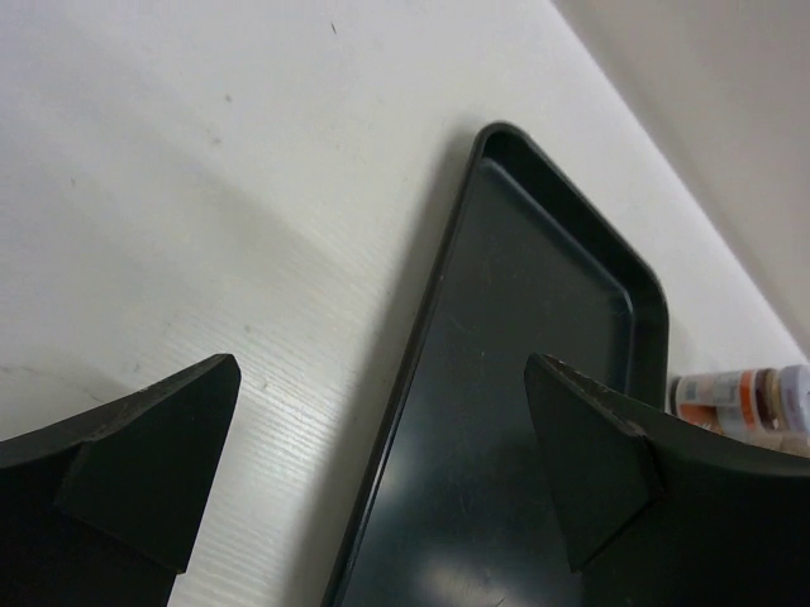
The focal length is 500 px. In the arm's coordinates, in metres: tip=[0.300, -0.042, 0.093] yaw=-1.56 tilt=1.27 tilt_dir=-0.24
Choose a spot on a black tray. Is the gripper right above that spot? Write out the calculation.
Black tray: pixel (453, 525)
Spot straight below the gripper: (265, 394)
Offset right in the picture ~ 0.109 m
Offset up in the picture ~ -0.060 m
Picture right, in the arm's axes = (cos(yaw), sin(yaw)) = (cos(-1.56), sin(-1.56)) = (0.011, -1.000)
Picture up, in the arm's axes = (-sin(yaw), cos(yaw)) = (1.000, 0.011)
Move = offset right * picture right + offset up * picture up = 0.109 * (0.011, -1.000) + (-0.060) * (1.000, 0.011) = (-0.059, -0.110) m
Target = tip + move = (0.300, -0.042) + (-0.059, -0.110) = (0.241, -0.152) m
Length of the move = sqrt((-0.059)**2 + (-0.110)**2) = 0.125 m
Lined up (within 0.02 m)? 0.125 >= 0.02, so no
